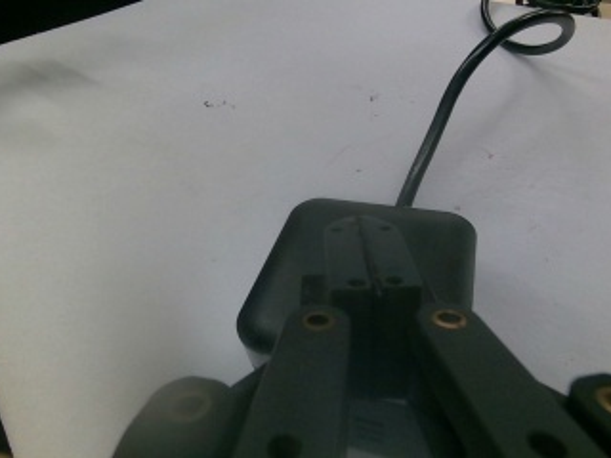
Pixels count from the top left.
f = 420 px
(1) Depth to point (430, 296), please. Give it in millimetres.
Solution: about 82 millimetres
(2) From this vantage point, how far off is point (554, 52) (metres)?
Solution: about 0.312 metres
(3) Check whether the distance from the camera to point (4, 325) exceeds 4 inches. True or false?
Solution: true
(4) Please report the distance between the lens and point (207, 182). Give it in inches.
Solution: about 10.1 inches
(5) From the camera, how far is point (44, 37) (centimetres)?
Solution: about 52.0 centimetres
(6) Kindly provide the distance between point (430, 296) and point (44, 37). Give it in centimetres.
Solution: about 61.2 centimetres
